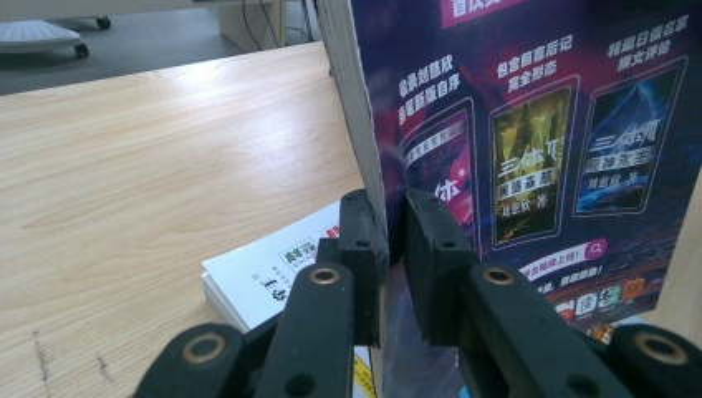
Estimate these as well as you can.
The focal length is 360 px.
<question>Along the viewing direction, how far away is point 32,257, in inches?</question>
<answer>The depth is 8.3 in.</answer>
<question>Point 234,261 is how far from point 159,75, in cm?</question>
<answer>Roughly 29.4 cm in a straight line.</answer>
